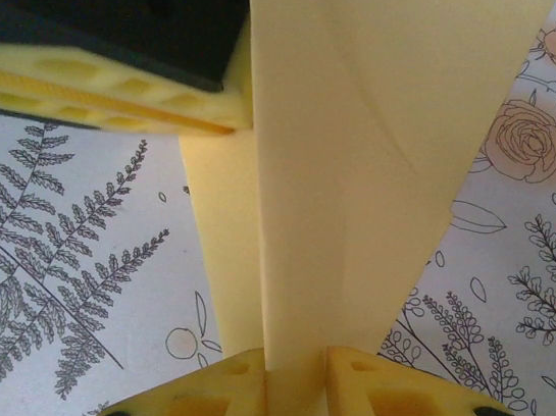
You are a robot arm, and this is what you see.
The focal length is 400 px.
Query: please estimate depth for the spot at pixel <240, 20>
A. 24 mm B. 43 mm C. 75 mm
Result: C
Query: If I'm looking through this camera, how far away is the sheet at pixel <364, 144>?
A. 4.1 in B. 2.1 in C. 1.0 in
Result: A
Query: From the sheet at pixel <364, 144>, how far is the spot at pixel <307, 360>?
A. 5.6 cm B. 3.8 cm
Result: A
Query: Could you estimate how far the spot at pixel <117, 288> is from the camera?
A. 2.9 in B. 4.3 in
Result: B
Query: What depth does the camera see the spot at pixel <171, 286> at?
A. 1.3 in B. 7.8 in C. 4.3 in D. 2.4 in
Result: C
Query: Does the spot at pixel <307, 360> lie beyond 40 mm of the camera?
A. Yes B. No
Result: A
